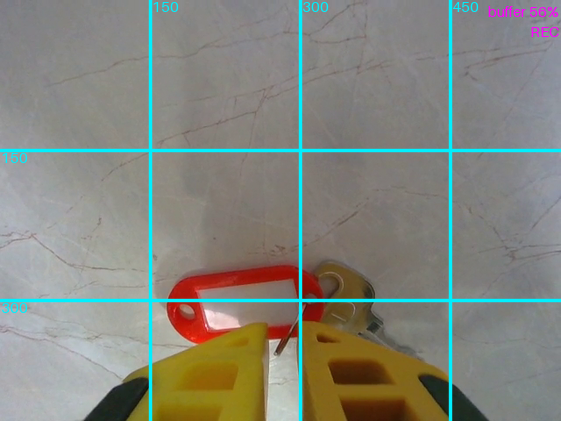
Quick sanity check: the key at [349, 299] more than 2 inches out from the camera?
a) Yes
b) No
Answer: a
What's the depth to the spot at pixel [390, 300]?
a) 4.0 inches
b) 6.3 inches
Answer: a
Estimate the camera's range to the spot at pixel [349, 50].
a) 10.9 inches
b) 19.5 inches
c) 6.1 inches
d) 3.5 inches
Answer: d
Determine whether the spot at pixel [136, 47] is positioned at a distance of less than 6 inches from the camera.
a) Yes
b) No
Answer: a
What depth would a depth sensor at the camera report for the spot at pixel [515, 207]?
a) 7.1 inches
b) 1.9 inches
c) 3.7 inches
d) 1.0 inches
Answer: c
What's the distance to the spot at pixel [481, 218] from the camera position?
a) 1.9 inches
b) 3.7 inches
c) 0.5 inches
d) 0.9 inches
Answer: b
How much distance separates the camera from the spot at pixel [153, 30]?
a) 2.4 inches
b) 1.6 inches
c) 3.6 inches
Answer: c
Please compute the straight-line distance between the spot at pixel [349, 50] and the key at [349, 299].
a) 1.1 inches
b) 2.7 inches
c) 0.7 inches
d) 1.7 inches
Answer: b
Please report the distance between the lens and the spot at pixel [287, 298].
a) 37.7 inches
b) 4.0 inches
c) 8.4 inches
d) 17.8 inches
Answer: b
